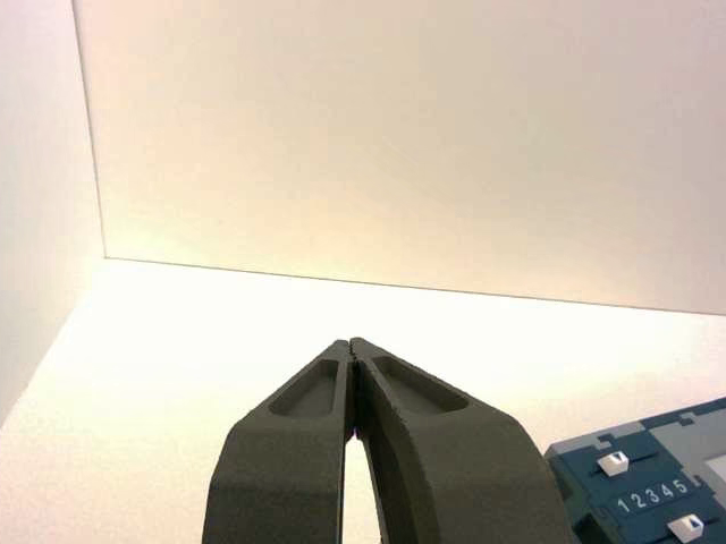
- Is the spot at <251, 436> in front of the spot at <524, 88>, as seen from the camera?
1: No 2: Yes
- 2
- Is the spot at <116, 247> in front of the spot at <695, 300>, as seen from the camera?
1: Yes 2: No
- 1
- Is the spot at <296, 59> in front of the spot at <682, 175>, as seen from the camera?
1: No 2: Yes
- 2
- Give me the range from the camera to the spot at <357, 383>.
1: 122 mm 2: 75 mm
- 1
